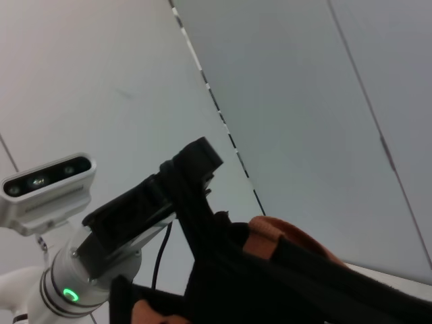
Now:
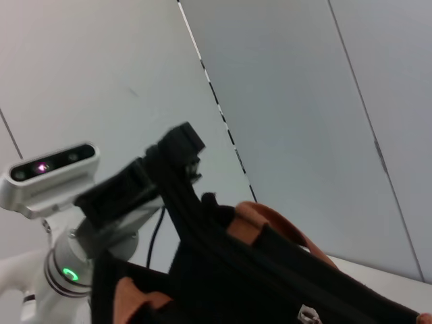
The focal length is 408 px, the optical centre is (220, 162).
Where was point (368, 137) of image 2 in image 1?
[374, 135]
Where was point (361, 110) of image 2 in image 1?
[365, 108]
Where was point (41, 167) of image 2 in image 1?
[36, 181]
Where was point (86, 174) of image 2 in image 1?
[81, 188]
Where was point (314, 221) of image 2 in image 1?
[321, 223]
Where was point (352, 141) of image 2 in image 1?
[357, 140]
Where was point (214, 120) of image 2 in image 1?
[215, 124]
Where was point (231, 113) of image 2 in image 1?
[232, 116]
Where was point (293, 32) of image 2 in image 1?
[292, 31]
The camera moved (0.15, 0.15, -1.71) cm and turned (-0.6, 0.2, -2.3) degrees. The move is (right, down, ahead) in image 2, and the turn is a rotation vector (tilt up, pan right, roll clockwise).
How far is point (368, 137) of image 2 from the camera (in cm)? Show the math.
Match in image 1: (374, 135)
Lens distortion: small
Without the rotation = (374, 135) rotated by (0.6, -0.2, 2.3) degrees = (374, 137)
Disparity in x = 374 − 368 = 6 px, too small to triangulate
Depth by eye ≈ 62.1 cm
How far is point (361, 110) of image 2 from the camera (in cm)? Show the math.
Match in image 1: (365, 108)
Lens distortion: small
Without the rotation = (365, 108) rotated by (0.6, -0.2, 2.3) degrees = (366, 110)
Disparity in x = 366 − 361 = 5 px, too small to triangulate
Depth by eye ≈ 61.2 cm
